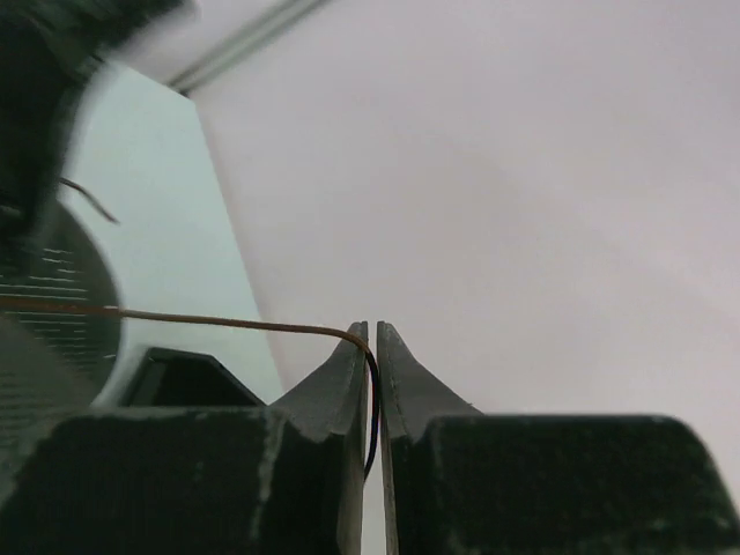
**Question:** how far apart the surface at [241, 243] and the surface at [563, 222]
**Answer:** Looks like 493 millimeters.

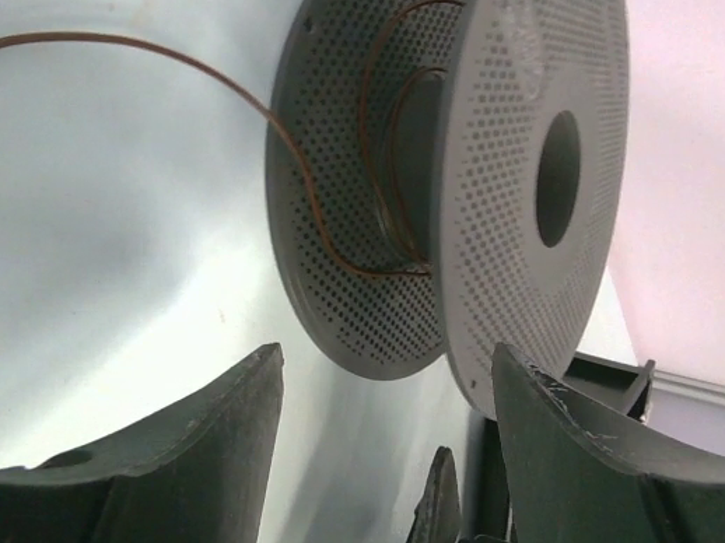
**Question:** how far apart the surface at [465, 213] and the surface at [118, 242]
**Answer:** Looks like 93 millimeters.

